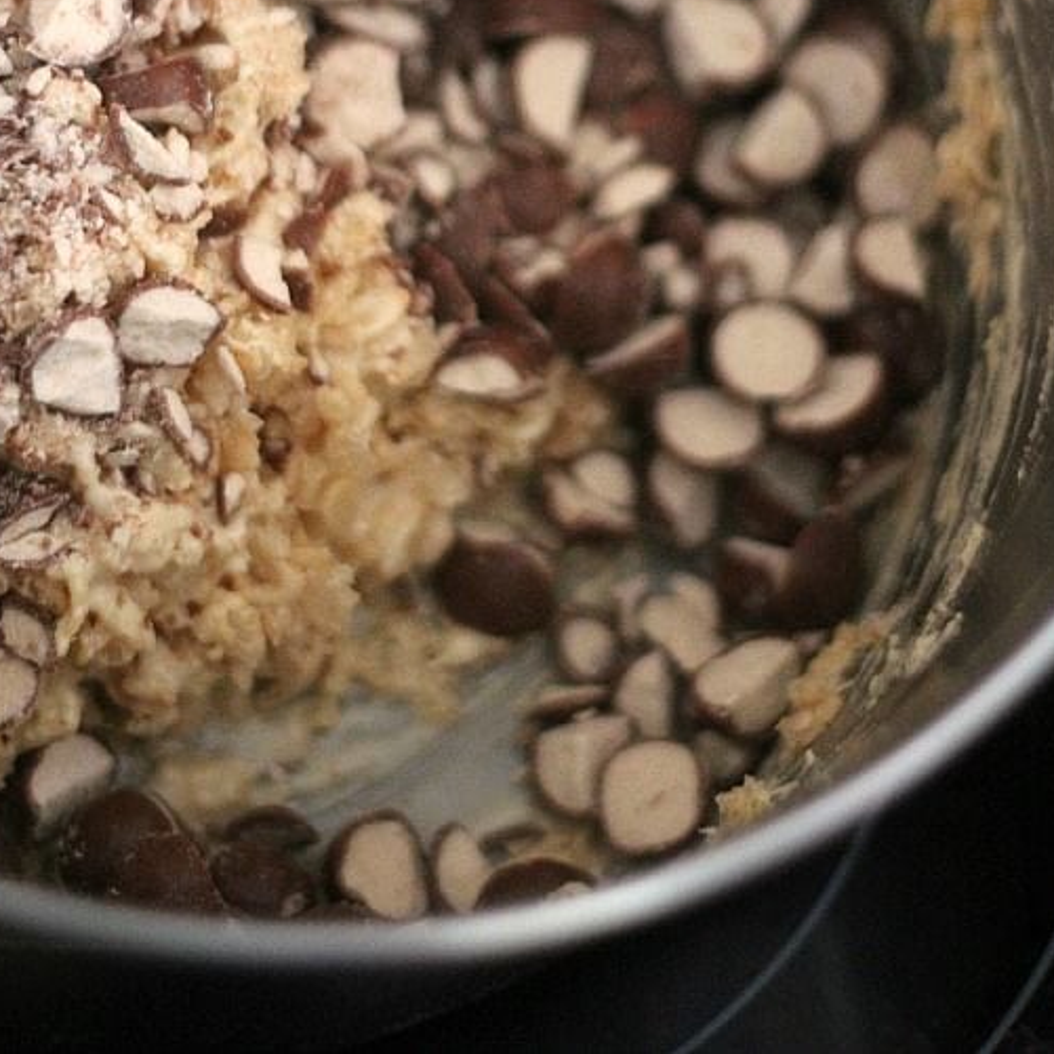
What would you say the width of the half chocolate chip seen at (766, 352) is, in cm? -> Roughly 1.2 centimetres
